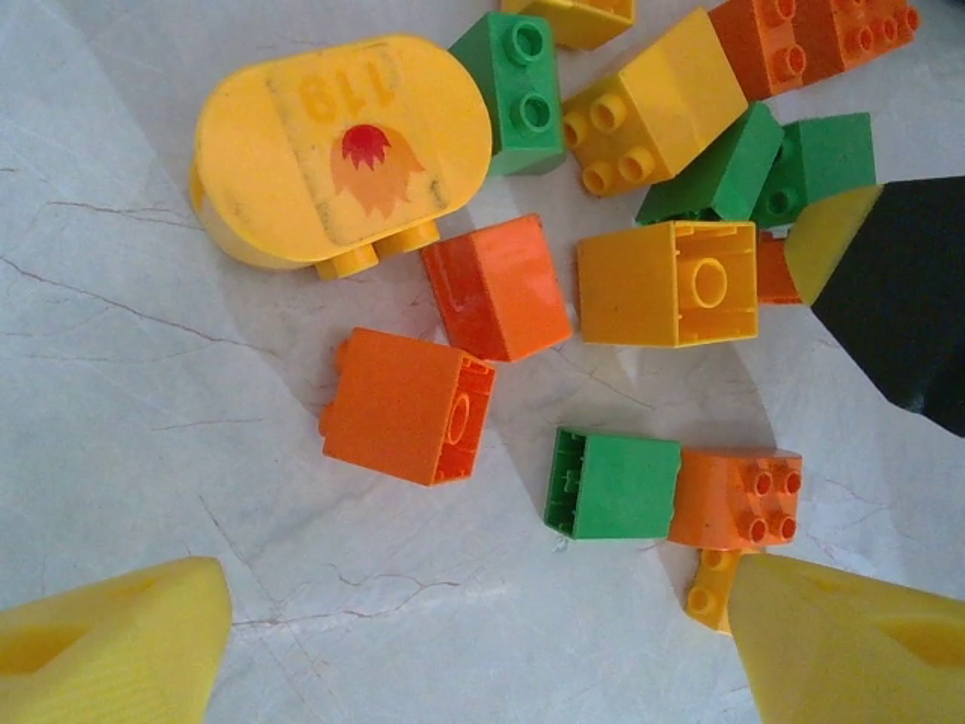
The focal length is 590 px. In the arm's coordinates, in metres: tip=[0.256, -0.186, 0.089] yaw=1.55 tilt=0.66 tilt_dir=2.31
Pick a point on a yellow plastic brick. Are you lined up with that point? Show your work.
Yellow plastic brick: pixel (333, 151)
Spot straight below the gripper: (343, 494)
Error right in the image: about -0.012 m
Error up in the image: about 0.077 m
Image right, in the arm's axes = (cos(yaw), sin(yaw)) = (cos(1.55), sin(1.55)) = (0.021, 1.000)
Image up, in the arm's axes = (-sin(yaw), cos(yaw)) = (-1.000, 0.021)
Move = error right * image right + error up * image up = -0.012 * (0.021, 1.000) + 0.077 * (-1.000, 0.021) = (-0.077, -0.010) m
Goal = tip + move = (0.256, -0.186) + (-0.077, -0.010) = (0.179, -0.196) m
Length of the move = sqrt((-0.077)^2 + (-0.010)^2) = 0.078 m
Lined up (within 0.02 m)? 0.078 >= 0.02, so no
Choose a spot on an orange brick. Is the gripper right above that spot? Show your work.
Orange brick: pixel (735, 501)
Spot straight below the gripper: (343, 494)
Error right in the image: about 0.126 m
Error up in the image: about -0.014 m
Image right, in the arm's axes = (cos(yaw), sin(yaw)) = (cos(1.55), sin(1.55)) = (0.021, 1.000)
Image up, in the arm's axes = (-sin(yaw), cos(yaw)) = (-1.000, 0.021)
Move = error right * image right + error up * image up = 0.126 * (0.021, 1.000) + (-0.014) * (-1.000, 0.021) = (0.017, 0.126) m
Goal = tip + move = (0.256, -0.186) + (0.017, 0.126) = (0.273, -0.060) m
Length of the move = sqrt(0.017^2 + 0.126^2) = 0.127 m
Lined up (within 0.02 m)? 0.127 >= 0.02, so no
